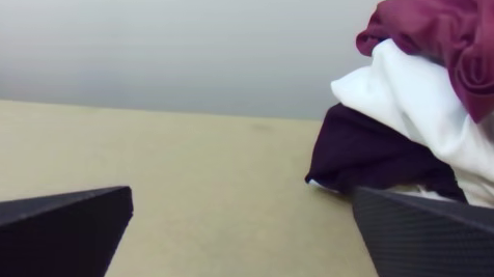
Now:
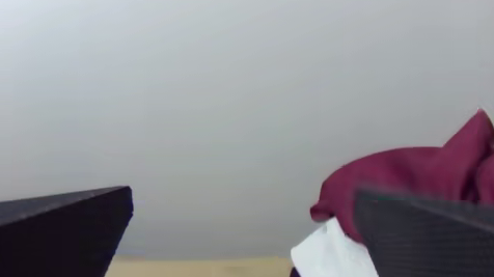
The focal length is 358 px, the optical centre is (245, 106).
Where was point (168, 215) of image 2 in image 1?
[198, 76]
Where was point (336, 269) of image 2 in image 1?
[384, 90]
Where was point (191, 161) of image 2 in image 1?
[230, 21]
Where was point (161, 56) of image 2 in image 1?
out of view
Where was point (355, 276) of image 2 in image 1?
[406, 83]
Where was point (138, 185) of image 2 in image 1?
[172, 42]
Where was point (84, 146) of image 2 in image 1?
[122, 1]
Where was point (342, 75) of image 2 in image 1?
out of view
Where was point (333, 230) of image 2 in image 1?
[382, 48]
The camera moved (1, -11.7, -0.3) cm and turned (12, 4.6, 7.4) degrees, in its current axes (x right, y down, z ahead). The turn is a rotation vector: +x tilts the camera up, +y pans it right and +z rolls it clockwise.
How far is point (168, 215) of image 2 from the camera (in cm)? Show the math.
Match in image 1: (198, 76)
Lens distortion: too large to triangulate
Estimated depth ≈ 68.4 cm
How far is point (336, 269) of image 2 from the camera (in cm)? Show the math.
Match in image 1: (384, 90)
Lens distortion: too large to triangulate
Estimated depth ≈ 29.4 cm
